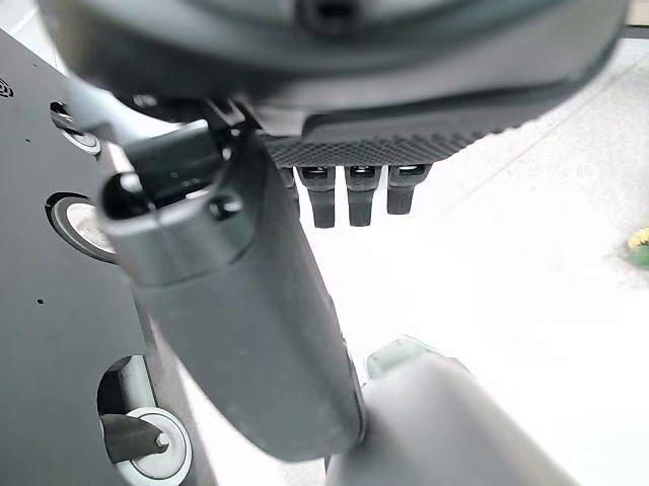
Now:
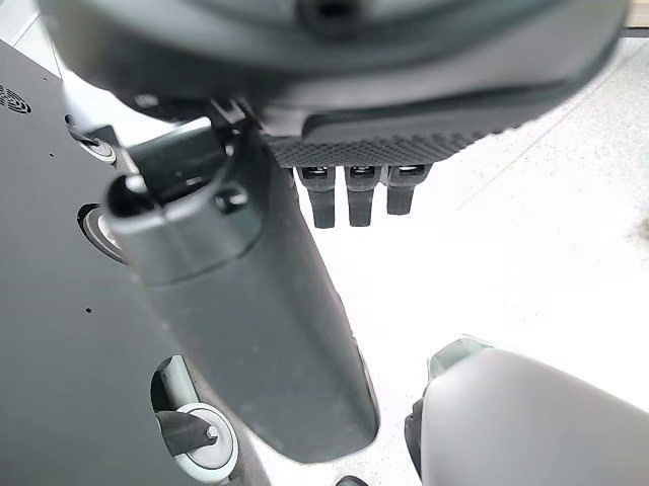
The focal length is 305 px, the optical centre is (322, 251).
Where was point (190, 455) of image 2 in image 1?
[134, 462]
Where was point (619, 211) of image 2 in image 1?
[598, 231]
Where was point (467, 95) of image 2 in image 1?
on the gripper
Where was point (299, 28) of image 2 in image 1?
on the gripper
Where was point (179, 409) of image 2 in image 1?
[130, 413]
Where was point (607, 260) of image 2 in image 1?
[584, 282]
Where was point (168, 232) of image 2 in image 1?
moved
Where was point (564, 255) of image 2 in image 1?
[539, 274]
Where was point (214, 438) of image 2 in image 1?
[164, 447]
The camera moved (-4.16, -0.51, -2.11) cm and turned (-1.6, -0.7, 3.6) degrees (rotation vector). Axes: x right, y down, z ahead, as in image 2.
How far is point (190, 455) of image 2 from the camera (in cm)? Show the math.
Match in image 1: (134, 462)
Lens distortion: small
Without the rotation = (134, 462) rotated by (1.6, 0.7, -3.6) degrees = (156, 459)
Shift in x = 156 - 190 = -34 px
Pixels from centre = 156 - 322 = -166 px
Depth = (focal length × move right - pixels from centre × move ahead) / shift = (305 × (-4.16) - (-166) × (-2.11)) / (-34) = (-1268.8 - 350.26) / (-34) = -1619.06 / (-34) = 47.6 cm
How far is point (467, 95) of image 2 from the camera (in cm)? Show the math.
Match in image 1: it moves with the camera, so can't triangulate
Depth ≈ 5.4 cm
